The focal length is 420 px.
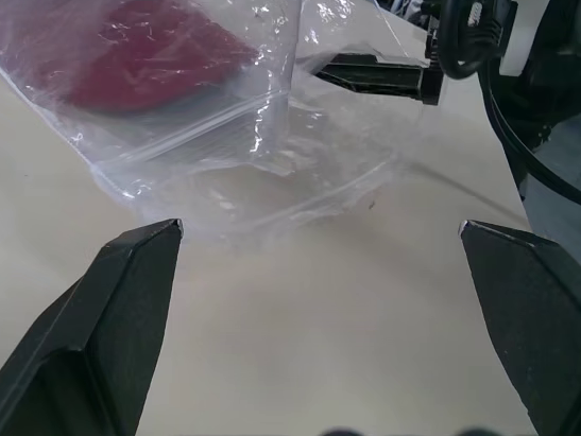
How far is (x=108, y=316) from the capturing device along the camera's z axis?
6.3cm

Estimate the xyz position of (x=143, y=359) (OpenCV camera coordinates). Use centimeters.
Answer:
(-2.7, 2.6, 7.6)

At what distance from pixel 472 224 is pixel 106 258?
3.21 inches

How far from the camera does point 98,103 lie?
172 millimetres

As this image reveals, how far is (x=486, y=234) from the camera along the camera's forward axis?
93 mm

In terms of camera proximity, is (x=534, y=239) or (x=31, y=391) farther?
(x=534, y=239)

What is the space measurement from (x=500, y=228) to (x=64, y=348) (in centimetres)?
8.9

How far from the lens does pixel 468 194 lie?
27.0 centimetres

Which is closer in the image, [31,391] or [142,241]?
[31,391]

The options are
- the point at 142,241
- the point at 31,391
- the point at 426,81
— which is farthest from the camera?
the point at 426,81

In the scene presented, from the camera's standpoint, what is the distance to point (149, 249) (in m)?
0.08

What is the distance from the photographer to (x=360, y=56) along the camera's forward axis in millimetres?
217

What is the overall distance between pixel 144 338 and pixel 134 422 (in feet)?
0.05

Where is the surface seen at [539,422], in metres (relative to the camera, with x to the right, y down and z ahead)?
(0.043, 0.036, 0.072)

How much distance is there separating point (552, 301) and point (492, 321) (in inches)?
0.74

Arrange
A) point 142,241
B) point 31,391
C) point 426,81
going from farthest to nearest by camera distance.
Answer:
point 426,81
point 142,241
point 31,391

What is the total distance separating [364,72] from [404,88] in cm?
2.2

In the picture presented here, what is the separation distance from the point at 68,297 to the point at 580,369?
0.08 m

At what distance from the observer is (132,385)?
71 millimetres

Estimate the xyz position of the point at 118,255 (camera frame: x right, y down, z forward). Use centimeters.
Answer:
(-3.1, 0.7, 7.4)

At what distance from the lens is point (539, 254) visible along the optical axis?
0.254 feet

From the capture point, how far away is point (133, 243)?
0.255ft
